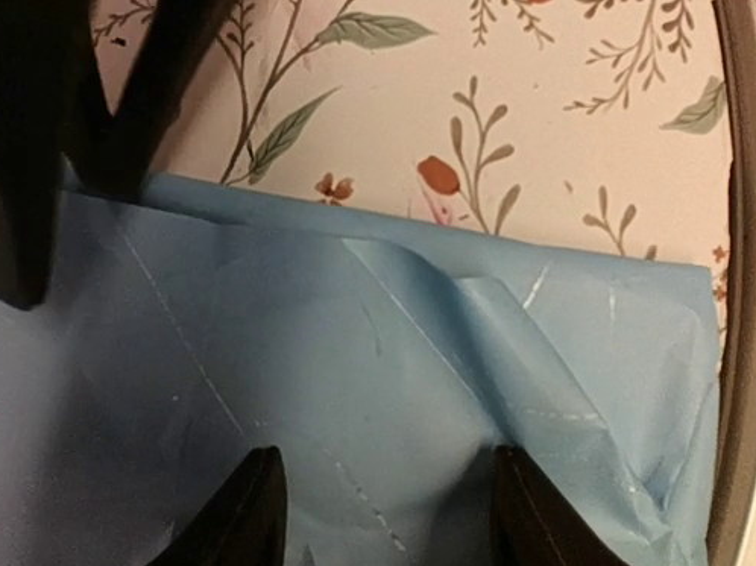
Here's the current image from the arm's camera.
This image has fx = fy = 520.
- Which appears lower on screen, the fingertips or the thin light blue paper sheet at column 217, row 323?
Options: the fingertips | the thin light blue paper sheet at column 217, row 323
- the fingertips
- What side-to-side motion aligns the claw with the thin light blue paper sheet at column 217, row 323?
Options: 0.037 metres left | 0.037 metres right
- 0.037 metres left
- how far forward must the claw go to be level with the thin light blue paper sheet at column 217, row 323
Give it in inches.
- 0.9 inches.
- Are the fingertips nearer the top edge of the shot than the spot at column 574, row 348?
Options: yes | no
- no
